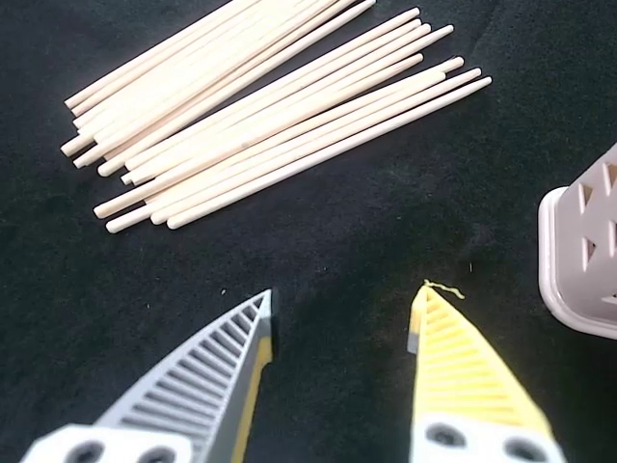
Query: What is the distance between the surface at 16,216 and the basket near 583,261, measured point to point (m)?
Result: 0.243 m.
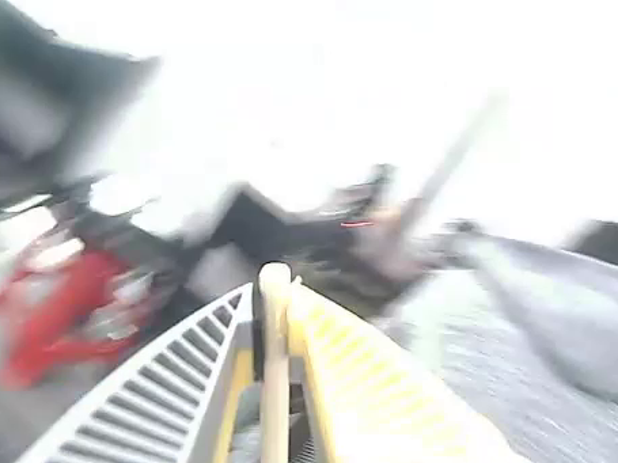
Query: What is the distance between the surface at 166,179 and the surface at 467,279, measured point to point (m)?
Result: 1.651 m.
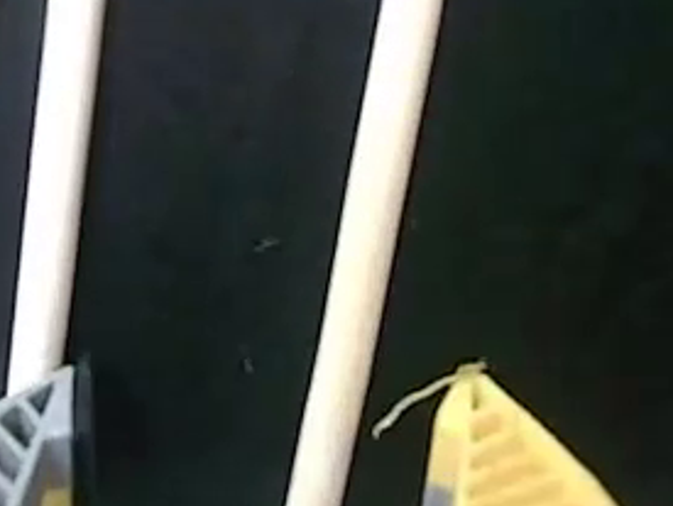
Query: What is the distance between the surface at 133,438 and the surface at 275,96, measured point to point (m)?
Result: 0.051 m.
